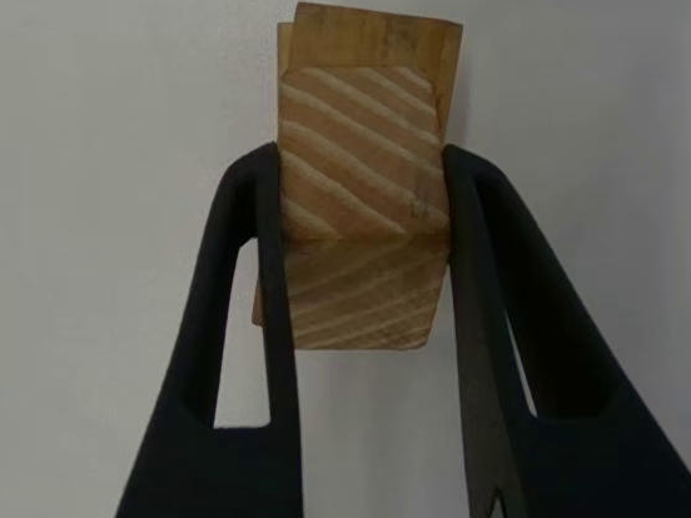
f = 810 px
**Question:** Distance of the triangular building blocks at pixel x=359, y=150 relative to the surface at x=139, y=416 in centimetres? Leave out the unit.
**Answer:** 10.6

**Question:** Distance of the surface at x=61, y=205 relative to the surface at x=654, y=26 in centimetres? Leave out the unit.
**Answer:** 13.9

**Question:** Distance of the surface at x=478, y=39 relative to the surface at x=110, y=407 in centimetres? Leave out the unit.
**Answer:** 12.2

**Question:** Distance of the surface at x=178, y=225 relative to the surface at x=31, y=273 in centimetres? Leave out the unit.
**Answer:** 3.8

